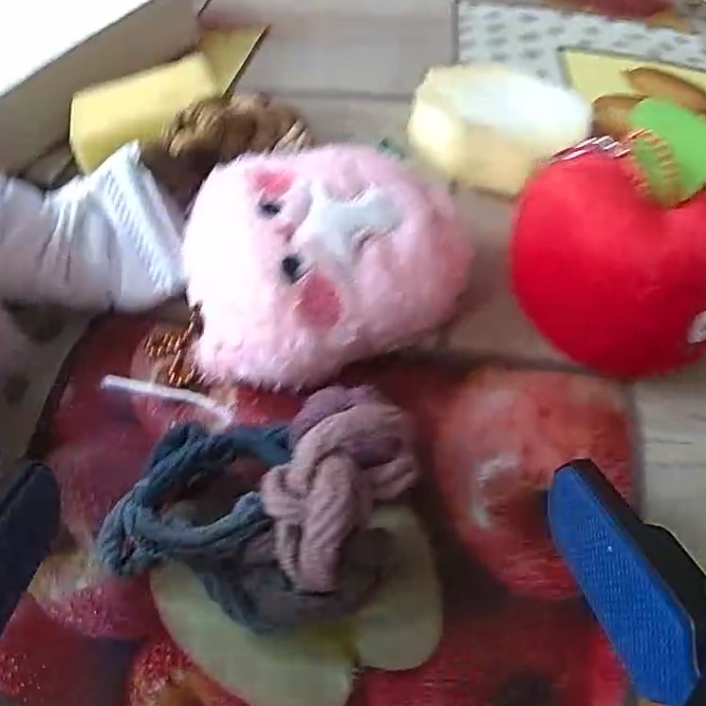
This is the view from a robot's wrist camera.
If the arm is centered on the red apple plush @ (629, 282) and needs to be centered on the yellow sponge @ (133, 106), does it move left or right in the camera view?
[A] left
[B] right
A
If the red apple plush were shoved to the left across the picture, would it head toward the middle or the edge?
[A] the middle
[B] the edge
A
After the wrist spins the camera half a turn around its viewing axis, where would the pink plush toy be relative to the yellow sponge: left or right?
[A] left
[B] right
A
